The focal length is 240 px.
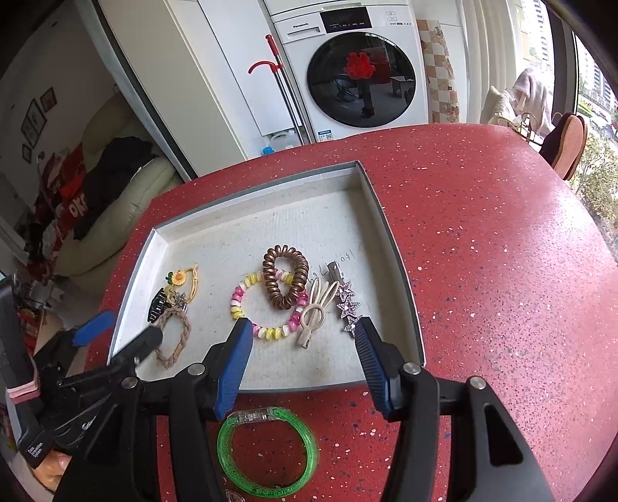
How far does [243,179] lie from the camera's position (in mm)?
354

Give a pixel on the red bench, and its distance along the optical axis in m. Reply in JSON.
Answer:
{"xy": [483, 270], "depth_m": 0.160}

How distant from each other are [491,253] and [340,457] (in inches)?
8.13

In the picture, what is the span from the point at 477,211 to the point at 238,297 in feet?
0.832

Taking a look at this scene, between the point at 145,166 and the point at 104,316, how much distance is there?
0.972m

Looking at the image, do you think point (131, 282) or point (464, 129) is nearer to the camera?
point (131, 282)

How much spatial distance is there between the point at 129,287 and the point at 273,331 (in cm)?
20.0

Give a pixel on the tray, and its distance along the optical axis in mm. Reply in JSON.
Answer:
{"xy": [328, 225], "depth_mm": 235}

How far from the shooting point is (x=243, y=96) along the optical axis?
3.011 feet

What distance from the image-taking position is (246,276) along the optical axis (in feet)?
0.705

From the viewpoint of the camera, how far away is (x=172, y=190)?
0.437m

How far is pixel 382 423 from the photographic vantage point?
125 millimetres

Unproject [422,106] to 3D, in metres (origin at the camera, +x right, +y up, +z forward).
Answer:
(0.577, 0.758, 0.851)

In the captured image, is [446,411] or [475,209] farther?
[475,209]

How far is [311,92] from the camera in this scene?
871mm

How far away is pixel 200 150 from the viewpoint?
86.0 centimetres

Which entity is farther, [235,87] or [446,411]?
[235,87]

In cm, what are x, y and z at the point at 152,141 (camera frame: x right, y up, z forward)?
(-84.3, 69.2, 101.2)

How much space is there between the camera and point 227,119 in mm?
761
